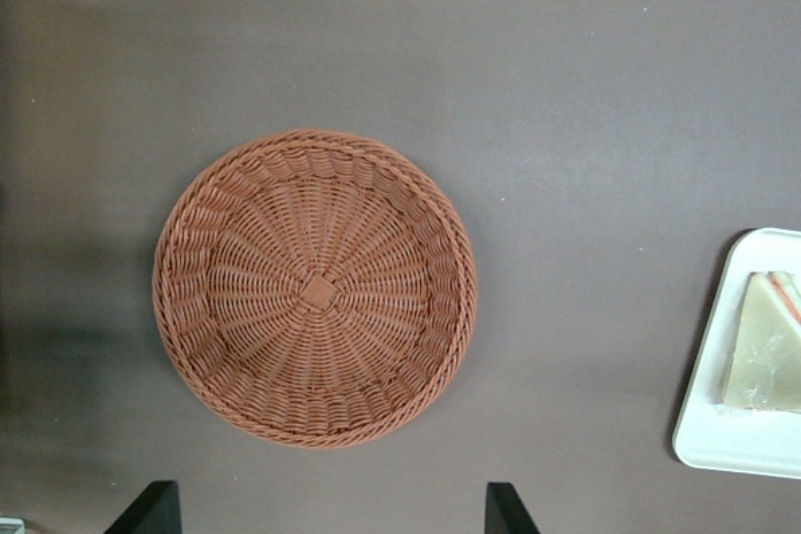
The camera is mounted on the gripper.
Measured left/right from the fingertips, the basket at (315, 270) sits 4.3 cm left.
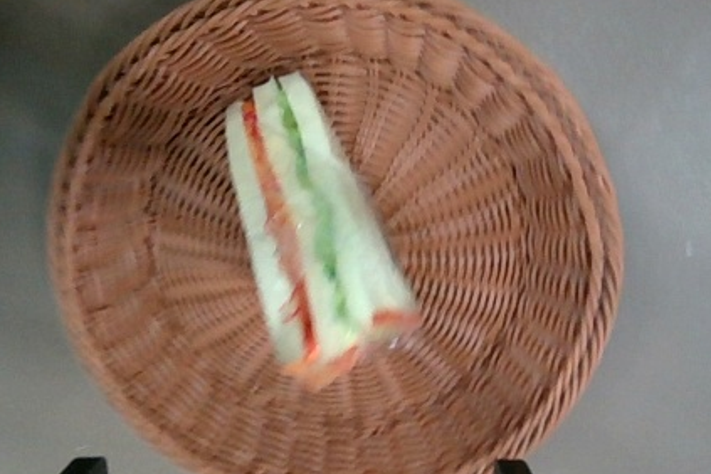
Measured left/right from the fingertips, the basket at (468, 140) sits 7.3 cm right.
